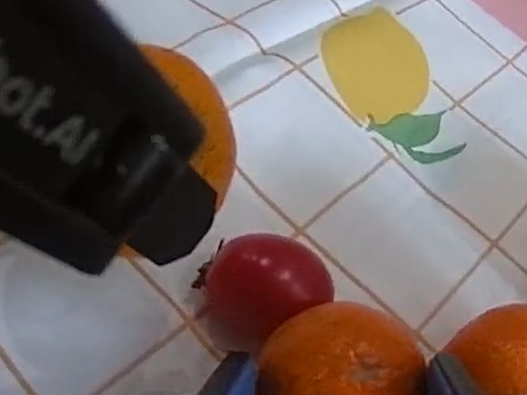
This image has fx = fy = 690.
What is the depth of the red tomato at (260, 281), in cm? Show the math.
Actual size: about 3.3 cm
Endpoints: (208, 314), (311, 251)
Size in pixels = sqrt((311 - 208)^2 + (314 - 251)^2) = 121 px
Distance from the camera = focal length * actual size / size in pixels = 690 * 3.3 / 121 = 18.8 cm
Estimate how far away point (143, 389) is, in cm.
17.1
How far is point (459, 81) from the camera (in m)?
0.287
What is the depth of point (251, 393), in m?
0.128
